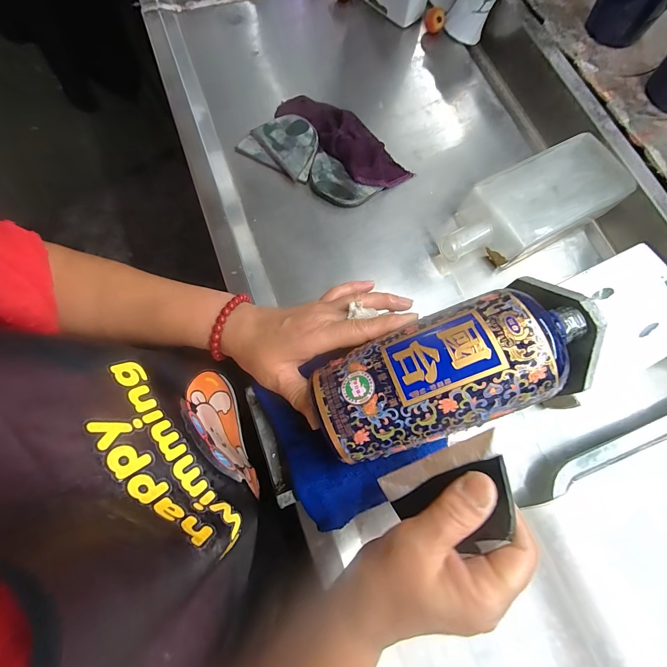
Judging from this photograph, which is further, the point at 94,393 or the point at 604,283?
the point at 604,283

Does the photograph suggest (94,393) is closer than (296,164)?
Yes

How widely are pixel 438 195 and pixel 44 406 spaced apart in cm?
42.2

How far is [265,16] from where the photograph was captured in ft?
1.626

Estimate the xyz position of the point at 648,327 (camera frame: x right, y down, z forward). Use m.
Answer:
(0.300, -0.006, 0.319)

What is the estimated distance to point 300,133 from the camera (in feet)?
1.311

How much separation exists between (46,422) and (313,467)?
0.175m

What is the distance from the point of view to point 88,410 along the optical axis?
188 millimetres

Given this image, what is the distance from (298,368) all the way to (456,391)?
121 mm

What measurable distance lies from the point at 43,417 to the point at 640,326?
18.35 inches

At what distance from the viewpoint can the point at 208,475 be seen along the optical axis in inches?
8.96

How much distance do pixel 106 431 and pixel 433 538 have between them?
0.193 metres

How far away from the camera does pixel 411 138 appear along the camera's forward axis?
0.433 meters

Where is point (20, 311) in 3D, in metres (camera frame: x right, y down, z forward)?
(-0.215, -0.015, 0.230)

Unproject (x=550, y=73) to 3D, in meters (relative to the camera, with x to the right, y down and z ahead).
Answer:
(0.281, -0.337, 0.434)

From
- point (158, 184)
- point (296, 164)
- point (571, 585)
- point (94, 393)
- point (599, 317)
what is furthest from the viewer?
point (158, 184)

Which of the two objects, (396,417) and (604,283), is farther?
(604,283)

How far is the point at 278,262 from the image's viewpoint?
372mm

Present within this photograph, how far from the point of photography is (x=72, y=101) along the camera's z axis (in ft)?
3.449

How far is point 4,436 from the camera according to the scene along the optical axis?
0.498ft

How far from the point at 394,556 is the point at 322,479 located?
0.086 meters

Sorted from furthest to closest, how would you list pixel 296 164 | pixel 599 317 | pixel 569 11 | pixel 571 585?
1. pixel 569 11
2. pixel 296 164
3. pixel 571 585
4. pixel 599 317

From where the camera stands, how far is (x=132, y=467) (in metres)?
0.191
